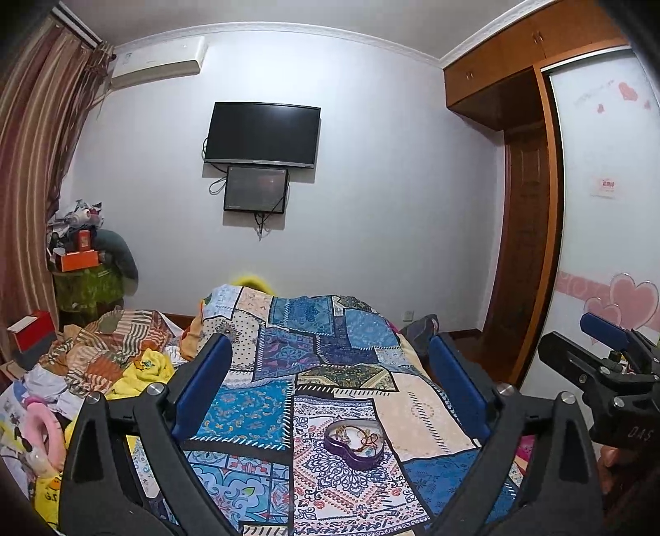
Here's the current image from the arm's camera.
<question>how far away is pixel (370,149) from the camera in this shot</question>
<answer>Pixel (370,149) sits about 165.8 cm away.</answer>
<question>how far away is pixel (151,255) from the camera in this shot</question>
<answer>Pixel (151,255) sits about 147.9 cm away.</answer>
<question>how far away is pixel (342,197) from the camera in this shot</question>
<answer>Pixel (342,197) sits about 168.5 cm away.</answer>
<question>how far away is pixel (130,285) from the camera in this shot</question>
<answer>Pixel (130,285) sits about 146.7 cm away.</answer>
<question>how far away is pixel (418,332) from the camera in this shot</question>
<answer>Pixel (418,332) sits about 171.6 cm away.</answer>
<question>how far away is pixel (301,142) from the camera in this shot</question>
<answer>Pixel (301,142) sits about 149.5 cm away.</answer>
